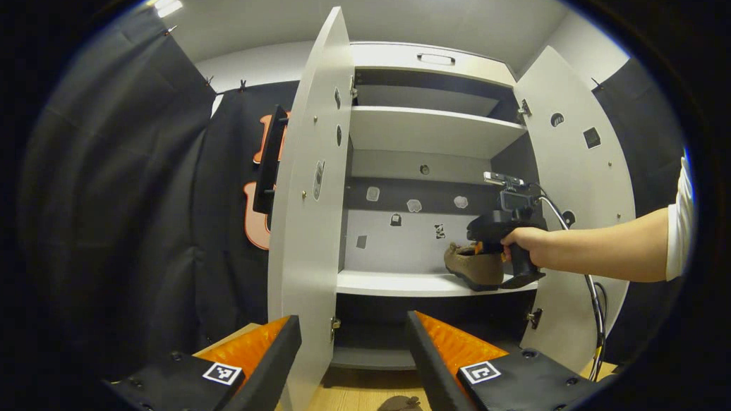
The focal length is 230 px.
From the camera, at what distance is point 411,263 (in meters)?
0.751

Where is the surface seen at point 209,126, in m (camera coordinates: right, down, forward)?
(-0.880, -0.530, 1.003)

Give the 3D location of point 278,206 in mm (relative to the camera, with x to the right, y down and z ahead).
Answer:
(-81, 0, 200)

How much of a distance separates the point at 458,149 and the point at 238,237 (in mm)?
1099

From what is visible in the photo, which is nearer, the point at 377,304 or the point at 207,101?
the point at 377,304

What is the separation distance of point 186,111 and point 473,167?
142.5 centimetres

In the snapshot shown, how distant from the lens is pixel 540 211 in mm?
457

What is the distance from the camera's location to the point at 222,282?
36.83 inches

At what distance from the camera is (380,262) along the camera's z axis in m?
0.749

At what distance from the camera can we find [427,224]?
30.09 inches

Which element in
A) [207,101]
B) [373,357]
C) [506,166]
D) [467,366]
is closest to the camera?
[467,366]

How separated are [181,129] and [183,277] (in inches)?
33.20

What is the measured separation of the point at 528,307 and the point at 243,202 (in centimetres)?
126.5

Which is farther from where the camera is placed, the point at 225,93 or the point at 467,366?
the point at 225,93

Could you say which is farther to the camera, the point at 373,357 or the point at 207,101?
the point at 207,101

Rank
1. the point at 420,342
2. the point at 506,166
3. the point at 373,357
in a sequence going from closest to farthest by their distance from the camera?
the point at 420,342
the point at 373,357
the point at 506,166

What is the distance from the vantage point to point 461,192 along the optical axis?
772 millimetres

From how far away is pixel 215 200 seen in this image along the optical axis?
0.979 meters

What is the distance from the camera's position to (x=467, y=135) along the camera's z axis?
2.097 feet

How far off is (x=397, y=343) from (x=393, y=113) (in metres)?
0.754

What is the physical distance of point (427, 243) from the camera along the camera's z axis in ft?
2.490

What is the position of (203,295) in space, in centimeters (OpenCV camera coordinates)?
(-81.0, 50.7, 84.0)

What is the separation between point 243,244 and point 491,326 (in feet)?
3.777
